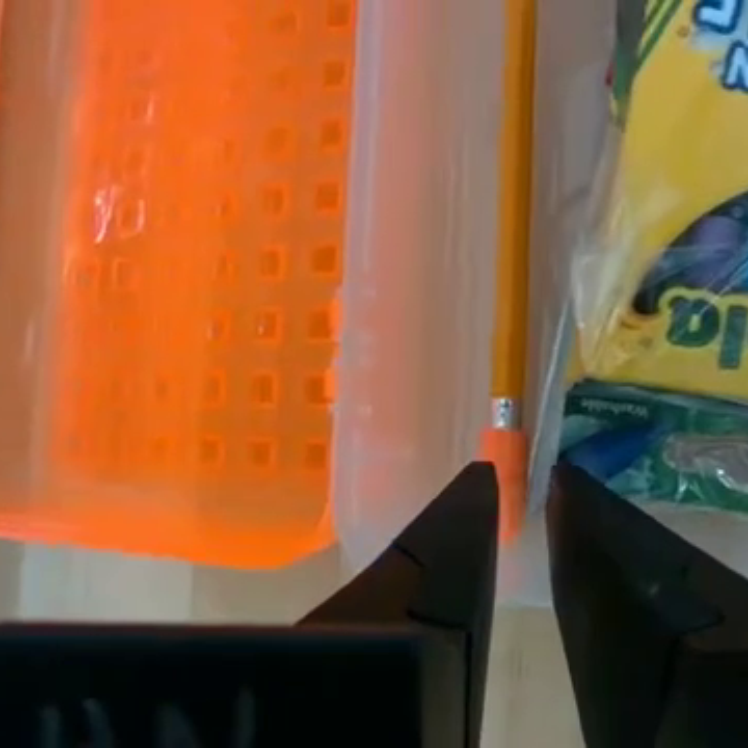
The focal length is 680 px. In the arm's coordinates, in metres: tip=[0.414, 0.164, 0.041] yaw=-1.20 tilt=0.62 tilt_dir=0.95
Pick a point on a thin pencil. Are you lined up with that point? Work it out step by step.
Thin pencil: pixel (516, 231)
Where the gripper would land, going straight down: (573, 495)
Gap right in the image ≈ -0.010 m
Gap up in the image ≈ 0.059 m
Image right, in the arm's axes = (cos(yaw), sin(yaw)) = (cos(-1.20), sin(-1.20)) = (0.362, -0.932)
Image up, in the arm's axes = (-sin(yaw), cos(yaw)) = (0.932, 0.362)
Move = gap right · image right + gap up · image up = -0.010 · (0.362, -0.932) + 0.059 · (0.932, 0.362) = (0.051, 0.031) m
New position = tip + move = (0.414, 0.164) + (0.051, 0.031) = (0.465, 0.195) m
Distance to move = √(0.051² + 0.031²) = 0.060 m
Lined up (within 0.02 m)? 0.060 ≥ 0.02, so no
